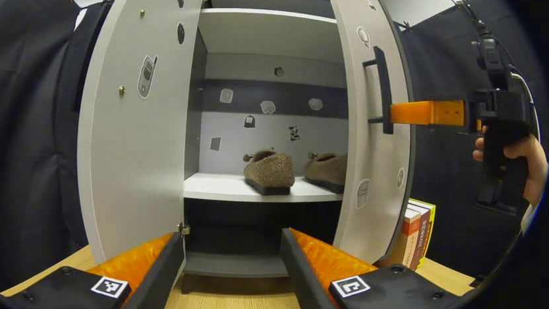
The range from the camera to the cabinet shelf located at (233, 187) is 48.3 centimeters.
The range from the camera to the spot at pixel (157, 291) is 7.5 centimeters.
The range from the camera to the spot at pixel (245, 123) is 68.4 centimeters.
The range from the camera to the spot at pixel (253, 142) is 69.8 centimeters.
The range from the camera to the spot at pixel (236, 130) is 68.0 centimeters.
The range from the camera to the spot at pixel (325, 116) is 74.2 centimeters.
